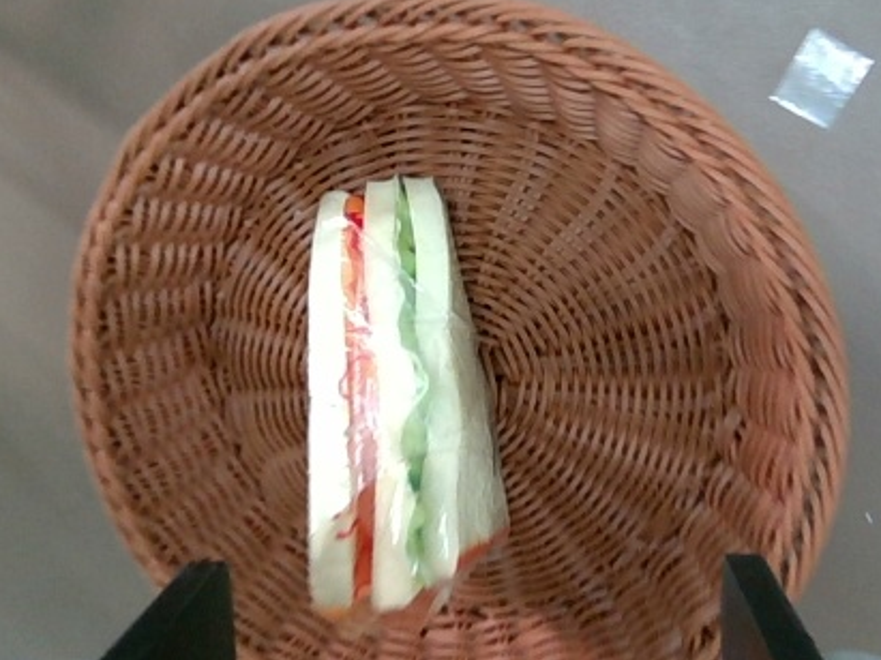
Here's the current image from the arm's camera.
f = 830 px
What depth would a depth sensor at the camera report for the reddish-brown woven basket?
32.3 cm.
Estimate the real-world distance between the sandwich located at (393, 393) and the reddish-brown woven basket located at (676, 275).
12.1 cm.
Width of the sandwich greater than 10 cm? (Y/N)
N.
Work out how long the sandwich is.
15.2 cm.
